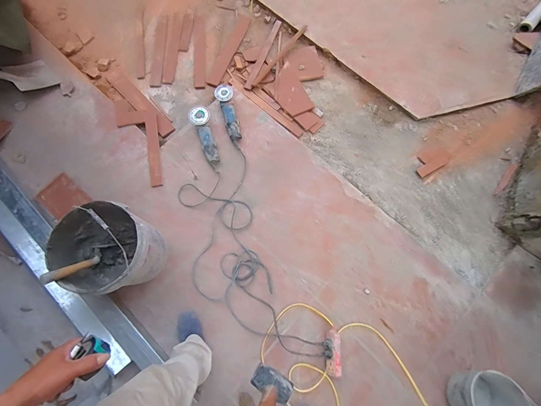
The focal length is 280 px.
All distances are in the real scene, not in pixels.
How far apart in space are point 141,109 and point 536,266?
2.04 m

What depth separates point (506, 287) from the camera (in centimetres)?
128.7

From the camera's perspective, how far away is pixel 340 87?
62.41 inches

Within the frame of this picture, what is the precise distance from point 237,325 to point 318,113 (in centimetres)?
112.7

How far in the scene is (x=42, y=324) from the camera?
4.058 ft

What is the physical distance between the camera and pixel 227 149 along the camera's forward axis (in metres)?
1.37

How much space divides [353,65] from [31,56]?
1.75 metres

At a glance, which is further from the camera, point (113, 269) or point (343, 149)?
point (343, 149)

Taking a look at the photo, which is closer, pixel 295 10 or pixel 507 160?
pixel 507 160

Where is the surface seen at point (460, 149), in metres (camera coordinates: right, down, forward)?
(1.000, -0.282, 1.471)

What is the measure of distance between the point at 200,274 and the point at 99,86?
3.947 feet

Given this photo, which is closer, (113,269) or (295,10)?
(113,269)

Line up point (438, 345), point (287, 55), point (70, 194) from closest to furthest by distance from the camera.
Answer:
point (438, 345) → point (70, 194) → point (287, 55)

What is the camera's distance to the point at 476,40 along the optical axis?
170.8 cm

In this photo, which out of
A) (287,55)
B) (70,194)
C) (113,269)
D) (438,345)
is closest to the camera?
(113,269)

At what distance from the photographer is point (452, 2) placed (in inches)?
70.72

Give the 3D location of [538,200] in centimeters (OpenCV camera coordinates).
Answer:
(112.2, -0.9, 116.7)

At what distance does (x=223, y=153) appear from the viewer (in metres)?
1.36

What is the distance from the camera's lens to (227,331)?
1.19 meters

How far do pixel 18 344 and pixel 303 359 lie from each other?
3.986 ft

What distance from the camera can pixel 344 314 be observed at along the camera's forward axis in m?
1.19

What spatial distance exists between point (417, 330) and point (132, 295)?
48.14 inches

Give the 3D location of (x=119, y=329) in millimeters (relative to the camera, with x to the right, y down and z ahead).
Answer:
(-591, 494, 1090)
